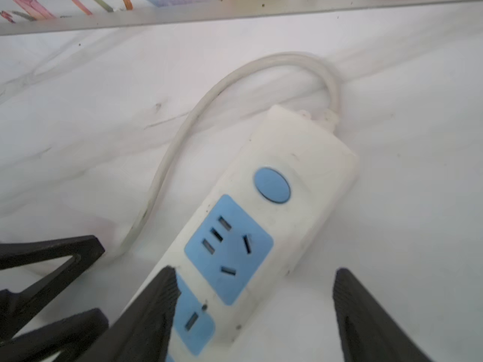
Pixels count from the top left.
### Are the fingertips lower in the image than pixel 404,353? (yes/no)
No

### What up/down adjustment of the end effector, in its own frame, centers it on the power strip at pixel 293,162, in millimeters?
29 mm up

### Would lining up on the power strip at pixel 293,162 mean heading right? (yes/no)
Yes

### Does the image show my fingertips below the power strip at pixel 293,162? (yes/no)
Yes

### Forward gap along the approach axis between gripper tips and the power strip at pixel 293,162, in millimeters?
37 mm

